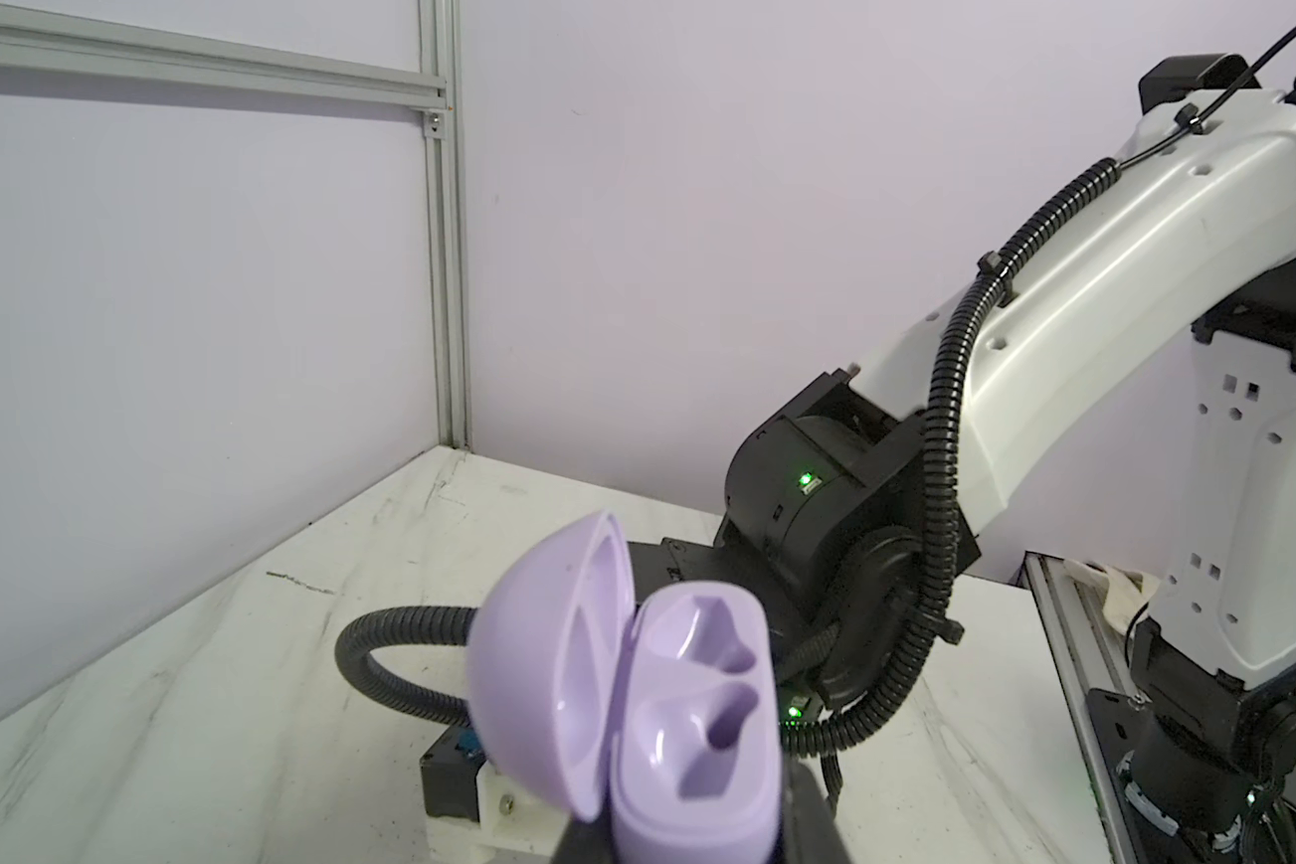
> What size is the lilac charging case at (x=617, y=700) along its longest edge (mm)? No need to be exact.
47 millimeters.
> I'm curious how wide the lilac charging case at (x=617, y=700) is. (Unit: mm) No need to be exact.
33 millimeters.
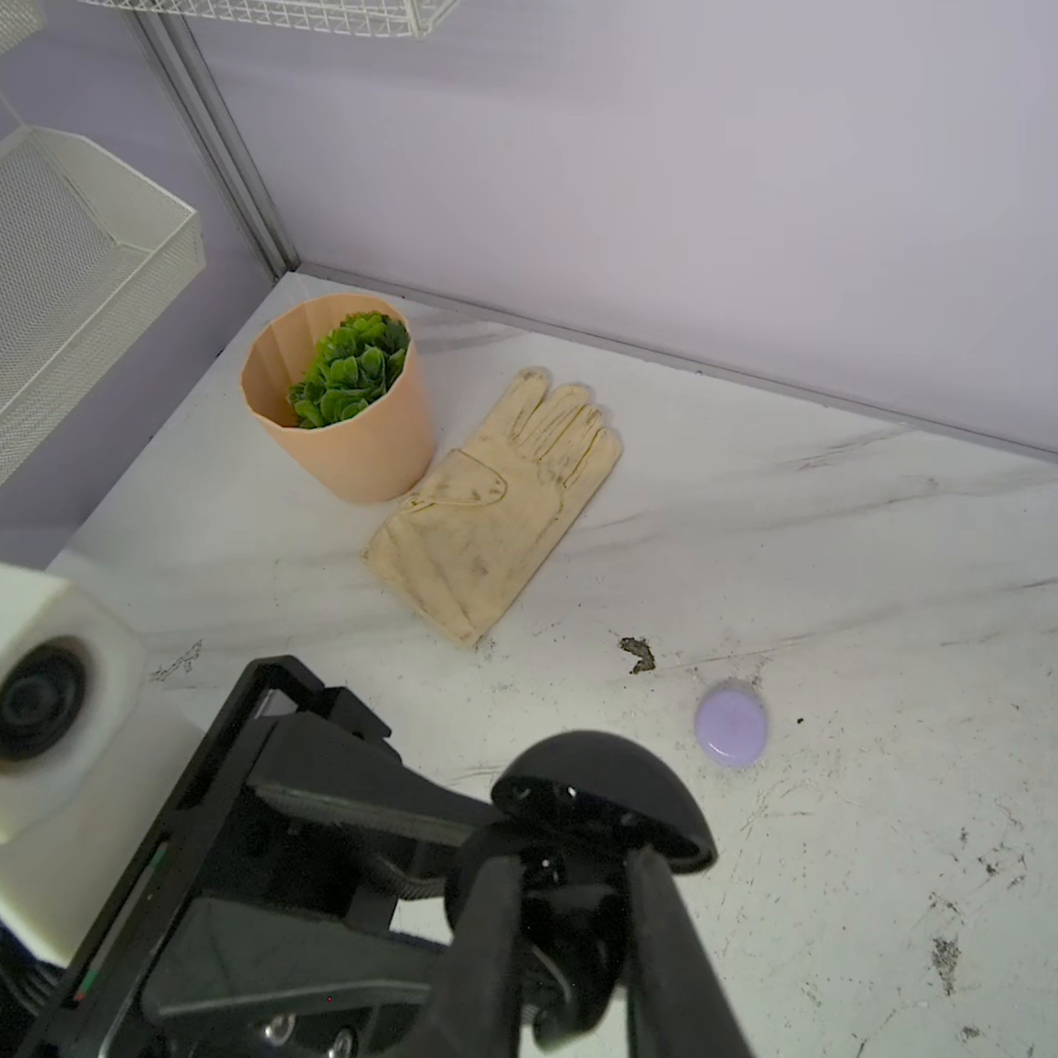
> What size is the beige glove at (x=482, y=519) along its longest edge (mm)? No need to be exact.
234 millimeters.
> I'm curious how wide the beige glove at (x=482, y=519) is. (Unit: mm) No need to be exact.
129 millimeters.
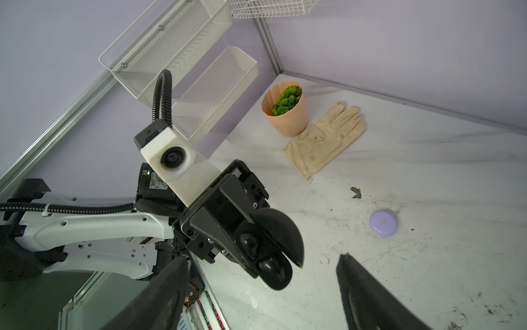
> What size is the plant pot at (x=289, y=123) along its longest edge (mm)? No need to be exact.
165 millimeters.
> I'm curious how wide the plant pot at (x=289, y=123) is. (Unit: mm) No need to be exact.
117 millimeters.
